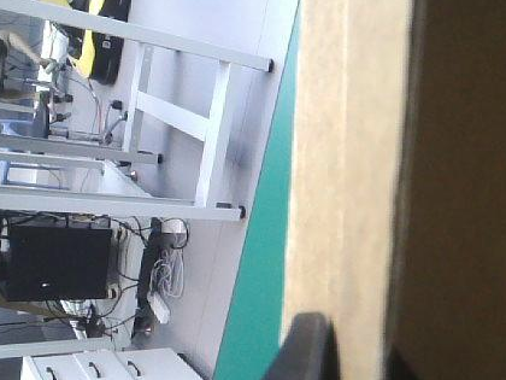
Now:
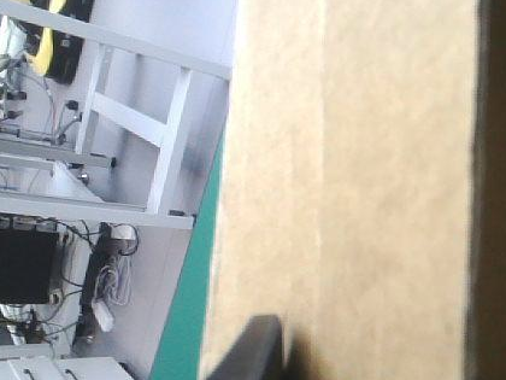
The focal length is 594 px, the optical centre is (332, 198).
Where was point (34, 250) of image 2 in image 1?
[91, 247]
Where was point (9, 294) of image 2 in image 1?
[69, 291]
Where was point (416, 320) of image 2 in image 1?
moved
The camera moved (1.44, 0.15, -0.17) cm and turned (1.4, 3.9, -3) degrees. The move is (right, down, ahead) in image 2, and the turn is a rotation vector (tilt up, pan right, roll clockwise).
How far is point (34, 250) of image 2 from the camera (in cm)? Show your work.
Match in image 1: (91, 247)
Lens distortion: small
Without the rotation = (91, 247) rotated by (-1.4, -3.9, 3) degrees = (39, 249)
Parallax in x = 39 - 34 = 5 px, too small to triangulate
Estimated depth ≈ 232.6 cm
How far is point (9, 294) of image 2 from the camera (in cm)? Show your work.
Match in image 1: (69, 291)
Lens distortion: small
Without the rotation = (69, 291) rotated by (-1.4, -3.9, 3) degrees = (13, 294)
Parallax in x = 13 - 9 = 4 px, too small to triangulate
Estimated depth ≈ 229.2 cm
